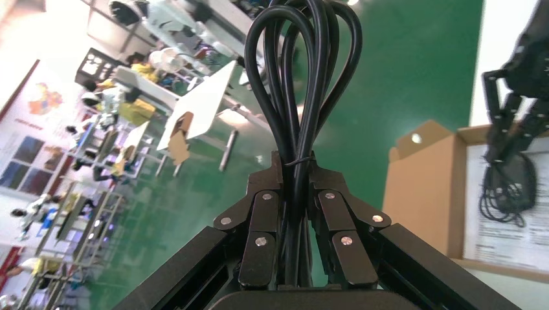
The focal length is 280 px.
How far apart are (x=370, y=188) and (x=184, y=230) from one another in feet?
6.90

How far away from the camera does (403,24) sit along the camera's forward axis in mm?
1770

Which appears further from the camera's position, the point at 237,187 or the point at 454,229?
the point at 237,187

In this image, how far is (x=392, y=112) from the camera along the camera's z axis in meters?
1.58

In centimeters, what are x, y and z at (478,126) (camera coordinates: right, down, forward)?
(36.4, -5.7, 50.1)

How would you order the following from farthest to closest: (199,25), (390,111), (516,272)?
(199,25) → (390,111) → (516,272)

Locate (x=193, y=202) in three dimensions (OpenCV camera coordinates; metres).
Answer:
(-0.862, 0.468, 2.987)

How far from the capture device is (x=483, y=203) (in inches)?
19.25

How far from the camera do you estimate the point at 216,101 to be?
1.82 metres

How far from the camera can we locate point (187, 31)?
2130 millimetres

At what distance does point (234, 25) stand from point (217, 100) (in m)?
0.80

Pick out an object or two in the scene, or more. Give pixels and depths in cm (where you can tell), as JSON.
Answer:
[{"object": "box", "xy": [427, 187], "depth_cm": 57.0}, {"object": "thick glossy black power cord", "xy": [303, 77]}]

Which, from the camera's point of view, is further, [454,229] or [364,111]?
[364,111]

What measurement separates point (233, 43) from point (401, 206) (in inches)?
83.00

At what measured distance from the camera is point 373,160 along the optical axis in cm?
153.3

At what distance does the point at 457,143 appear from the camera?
0.53 m

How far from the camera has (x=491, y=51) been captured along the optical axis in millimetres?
573

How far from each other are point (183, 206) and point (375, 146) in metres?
2.29
